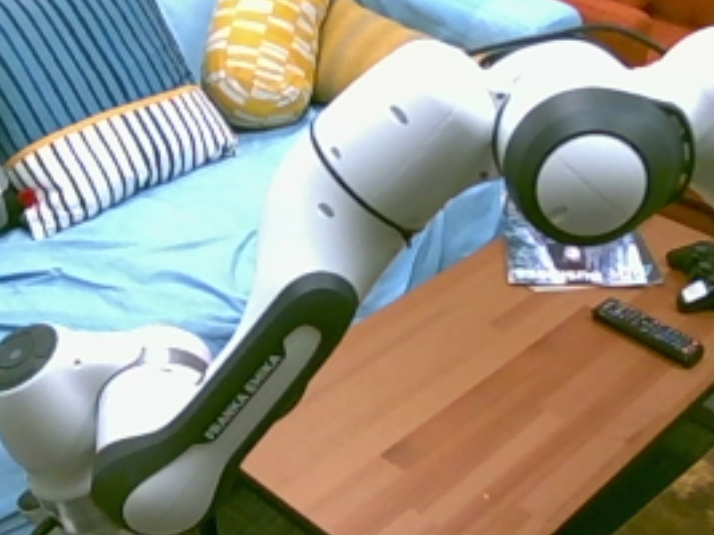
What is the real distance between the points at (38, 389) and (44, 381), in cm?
0.7
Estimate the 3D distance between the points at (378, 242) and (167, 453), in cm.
21.1
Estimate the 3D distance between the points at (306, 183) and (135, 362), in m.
0.21
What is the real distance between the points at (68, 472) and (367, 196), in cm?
34.1
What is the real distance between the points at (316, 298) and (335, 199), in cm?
6.9
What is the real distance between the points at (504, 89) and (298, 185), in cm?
15.6
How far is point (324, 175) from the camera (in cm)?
73.0
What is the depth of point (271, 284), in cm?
73.6
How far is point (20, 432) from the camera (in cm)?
81.2
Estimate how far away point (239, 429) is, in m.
0.76
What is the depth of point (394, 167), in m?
0.72
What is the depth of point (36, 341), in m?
0.82
